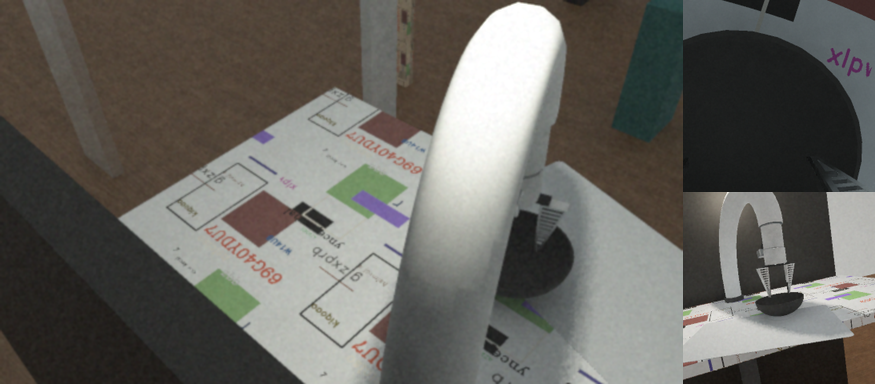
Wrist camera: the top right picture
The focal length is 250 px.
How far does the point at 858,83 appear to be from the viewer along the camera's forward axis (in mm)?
184

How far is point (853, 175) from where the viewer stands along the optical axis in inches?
5.74

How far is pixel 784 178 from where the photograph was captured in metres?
0.19

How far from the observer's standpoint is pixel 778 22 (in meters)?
0.17

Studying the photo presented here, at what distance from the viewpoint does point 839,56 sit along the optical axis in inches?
7.06

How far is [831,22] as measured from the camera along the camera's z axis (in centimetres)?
17.4

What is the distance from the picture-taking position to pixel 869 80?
185mm
